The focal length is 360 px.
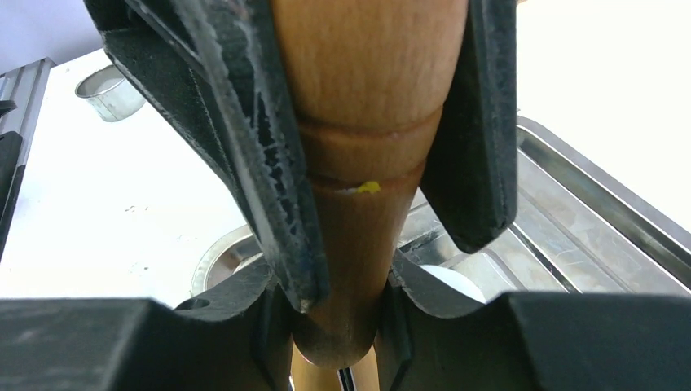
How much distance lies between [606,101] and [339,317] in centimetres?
28.4

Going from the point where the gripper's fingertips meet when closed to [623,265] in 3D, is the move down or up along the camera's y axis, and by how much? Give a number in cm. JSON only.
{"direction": "down", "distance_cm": 2.0}

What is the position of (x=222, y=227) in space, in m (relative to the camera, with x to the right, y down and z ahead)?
(-0.089, 0.024, 0.261)

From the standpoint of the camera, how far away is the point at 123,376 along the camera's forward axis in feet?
0.105

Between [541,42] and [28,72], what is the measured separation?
0.656 m

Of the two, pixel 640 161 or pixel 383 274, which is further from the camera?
pixel 640 161

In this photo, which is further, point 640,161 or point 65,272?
point 65,272

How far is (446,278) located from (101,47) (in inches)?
23.97

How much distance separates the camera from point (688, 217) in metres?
0.199

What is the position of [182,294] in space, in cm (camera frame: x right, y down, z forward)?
(-10.6, 6.6, 23.2)

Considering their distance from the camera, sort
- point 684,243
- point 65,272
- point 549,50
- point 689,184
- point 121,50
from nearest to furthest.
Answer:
point 121,50 < point 684,243 < point 689,184 < point 65,272 < point 549,50

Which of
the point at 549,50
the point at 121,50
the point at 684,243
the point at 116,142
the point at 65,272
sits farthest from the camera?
the point at 116,142

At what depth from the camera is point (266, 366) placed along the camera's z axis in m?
0.077

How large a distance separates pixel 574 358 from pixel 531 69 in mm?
329

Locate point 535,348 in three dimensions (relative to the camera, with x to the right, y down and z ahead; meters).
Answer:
(0.019, 0.015, 0.034)

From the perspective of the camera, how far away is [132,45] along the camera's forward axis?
0.257 ft

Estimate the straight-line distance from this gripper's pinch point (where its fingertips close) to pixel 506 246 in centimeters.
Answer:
11.7

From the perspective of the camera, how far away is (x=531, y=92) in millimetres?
284

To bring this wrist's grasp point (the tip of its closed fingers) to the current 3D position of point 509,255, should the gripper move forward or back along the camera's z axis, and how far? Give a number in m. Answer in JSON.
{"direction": "forward", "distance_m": 0.056}

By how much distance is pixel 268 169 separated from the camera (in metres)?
0.046

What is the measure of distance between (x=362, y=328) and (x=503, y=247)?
0.145 m

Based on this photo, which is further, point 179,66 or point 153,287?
point 153,287

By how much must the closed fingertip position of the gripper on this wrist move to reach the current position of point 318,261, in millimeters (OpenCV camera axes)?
(-1, -8, -96)

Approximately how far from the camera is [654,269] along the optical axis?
7.29 inches

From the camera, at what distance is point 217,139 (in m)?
0.068

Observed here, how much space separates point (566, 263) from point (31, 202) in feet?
1.427

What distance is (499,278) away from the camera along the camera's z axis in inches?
7.80
